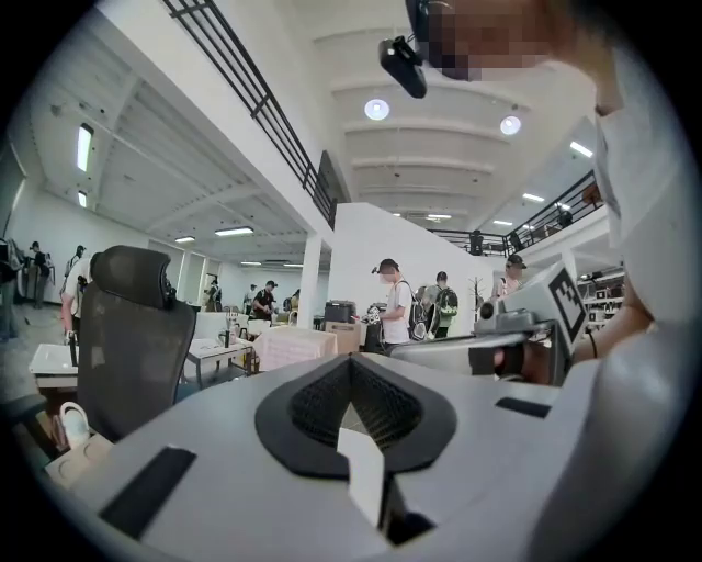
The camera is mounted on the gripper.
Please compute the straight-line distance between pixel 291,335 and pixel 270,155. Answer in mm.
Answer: Looks like 2026 mm.
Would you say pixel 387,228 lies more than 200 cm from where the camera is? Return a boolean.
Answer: True
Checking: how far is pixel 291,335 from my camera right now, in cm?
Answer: Pixel 291,335 sits about 152.1 cm away.
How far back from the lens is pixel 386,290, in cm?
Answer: It's roughly 341.3 cm from the lens.
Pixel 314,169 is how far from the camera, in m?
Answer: 3.027 m or so.
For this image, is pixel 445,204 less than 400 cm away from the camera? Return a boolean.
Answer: False
